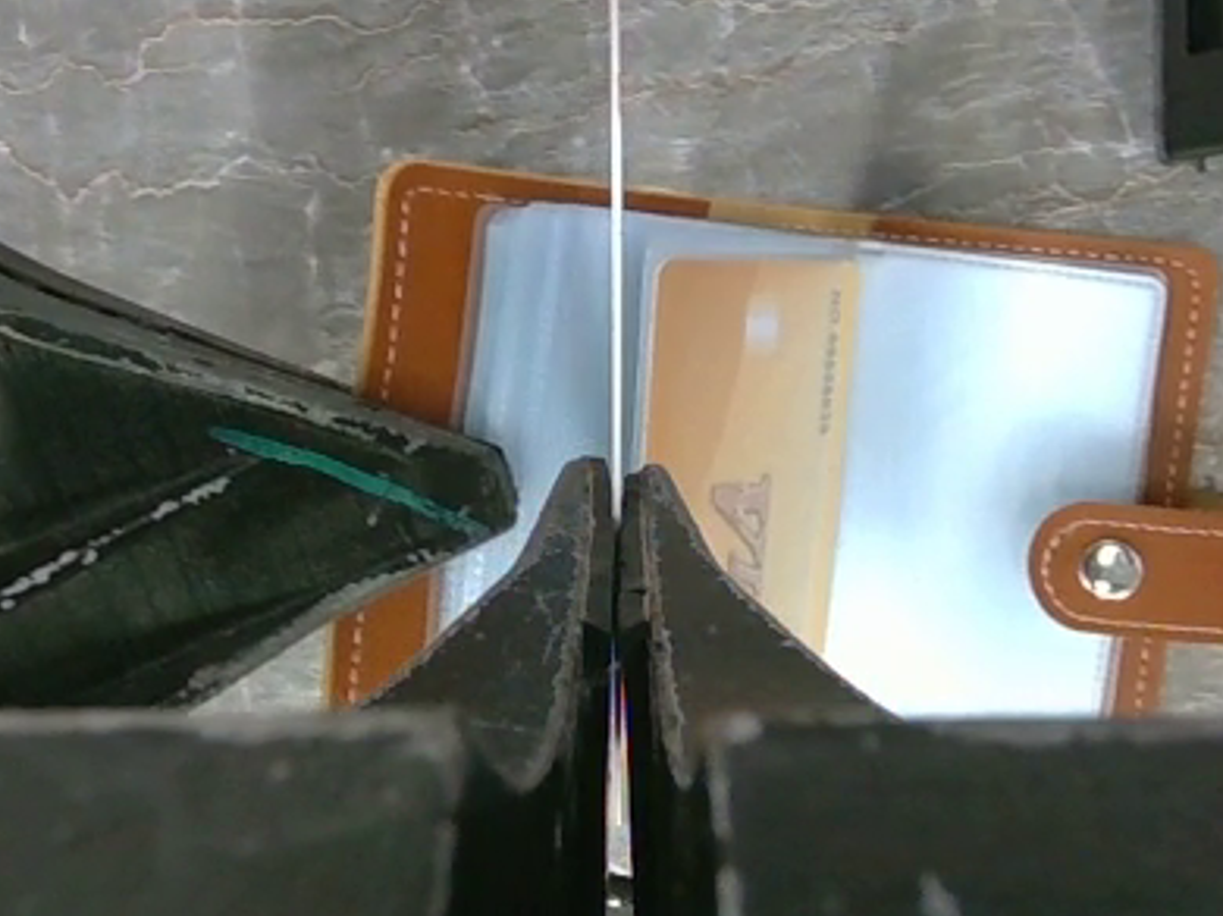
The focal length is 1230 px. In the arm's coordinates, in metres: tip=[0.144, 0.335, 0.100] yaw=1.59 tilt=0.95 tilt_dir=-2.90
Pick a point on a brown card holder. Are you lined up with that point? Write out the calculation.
Brown card holder: pixel (1208, 550)
Where the gripper would land if it went straight down: (758, 458)
Gap right in the picture ≈ 0.076 m
Gap up in the picture ≈ -0.012 m
Picture right, in the arm's axes = (cos(yaw), sin(yaw)) = (cos(1.59), sin(1.59)) = (-0.019, 1.000)
Picture up, in the arm's axes = (-sin(yaw), cos(yaw)) = (-1.000, -0.019)
Move = gap right × picture right + gap up × picture up = 0.076 × (-0.019, 1.000) + (-0.012) × (-1.000, -0.019) = (0.011, 0.076) m
Target = tip + move = (0.144, 0.335) + (0.011, 0.076) = (0.155, 0.411) m
Distance to move = √(0.011² + 0.076²) = 0.077 m
Lined up (within 0.02 m)? 0.077 ≥ 0.02, so no
